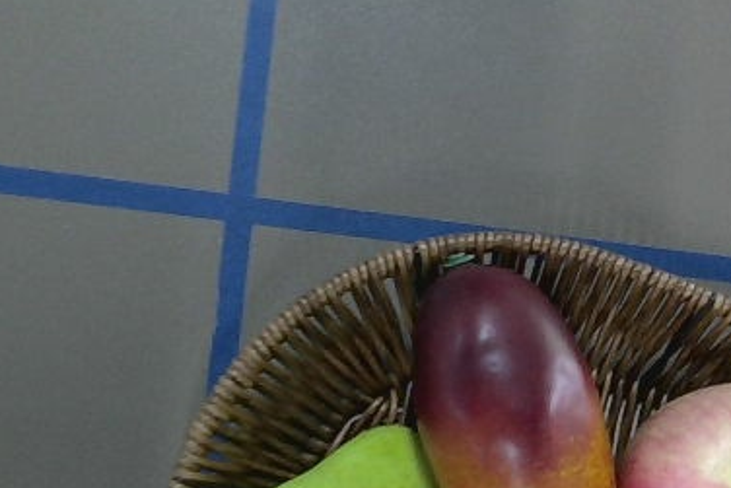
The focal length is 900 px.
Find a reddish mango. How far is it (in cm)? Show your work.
Pixel: (506, 399)
Opposite edges: (436, 476), (601, 416)
Size in pixels = √((601 − 436)² + (476 − 416)²) = 176 px
Actual size ≈ 5.5 cm
Distance from the camera = focal length × actual size / size in pixels = 900 × 5.5 / 176 = 28.1 cm
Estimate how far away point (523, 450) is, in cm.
27.0
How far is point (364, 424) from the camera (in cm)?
33.1
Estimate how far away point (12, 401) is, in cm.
32.5
